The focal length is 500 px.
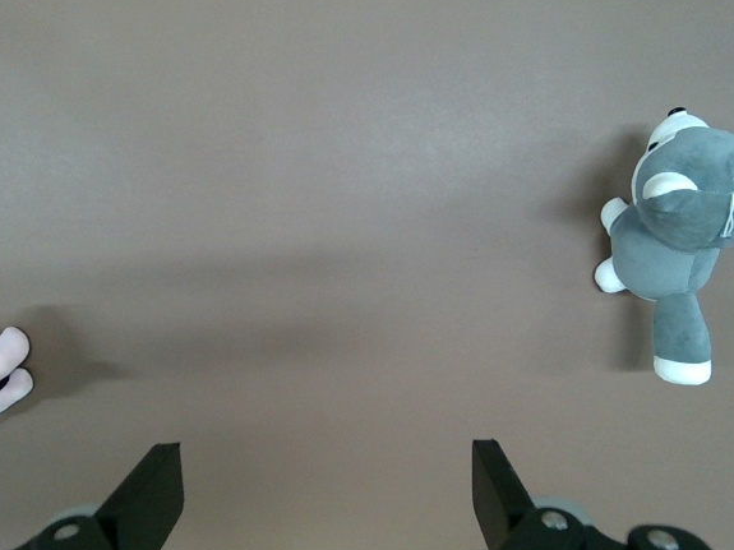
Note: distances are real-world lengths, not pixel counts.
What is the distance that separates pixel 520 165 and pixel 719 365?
356 millimetres

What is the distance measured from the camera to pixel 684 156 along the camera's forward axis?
1.447 feet

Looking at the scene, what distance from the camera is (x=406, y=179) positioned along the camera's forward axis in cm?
58.3

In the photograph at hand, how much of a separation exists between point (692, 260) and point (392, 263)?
1.032 feet

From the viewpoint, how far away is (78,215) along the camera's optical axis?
59.2 centimetres

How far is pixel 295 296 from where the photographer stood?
23.87 inches

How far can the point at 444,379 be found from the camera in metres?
0.622

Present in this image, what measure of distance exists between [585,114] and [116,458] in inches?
28.56

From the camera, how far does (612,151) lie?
1.885 feet

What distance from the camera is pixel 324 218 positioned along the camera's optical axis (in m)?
0.591

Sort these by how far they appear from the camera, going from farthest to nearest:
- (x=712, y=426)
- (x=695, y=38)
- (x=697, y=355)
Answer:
(x=712, y=426) > (x=695, y=38) > (x=697, y=355)

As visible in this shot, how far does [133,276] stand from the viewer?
0.604m

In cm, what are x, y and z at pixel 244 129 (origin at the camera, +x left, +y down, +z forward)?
(14.4, -17.1, 57.4)

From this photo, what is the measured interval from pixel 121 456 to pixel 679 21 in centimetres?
85.8

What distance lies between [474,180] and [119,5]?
455 millimetres

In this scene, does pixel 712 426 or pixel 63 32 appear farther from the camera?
pixel 712 426

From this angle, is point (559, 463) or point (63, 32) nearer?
point (63, 32)

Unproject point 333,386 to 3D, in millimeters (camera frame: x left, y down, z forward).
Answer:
(42, 140, 624)

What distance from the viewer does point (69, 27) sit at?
21.92 inches

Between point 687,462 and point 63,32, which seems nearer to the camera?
point 63,32

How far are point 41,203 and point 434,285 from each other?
19.24 inches

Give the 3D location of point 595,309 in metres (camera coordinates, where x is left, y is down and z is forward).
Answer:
(-0.279, 0.042, 0.606)

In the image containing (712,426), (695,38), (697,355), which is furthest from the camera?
(712,426)
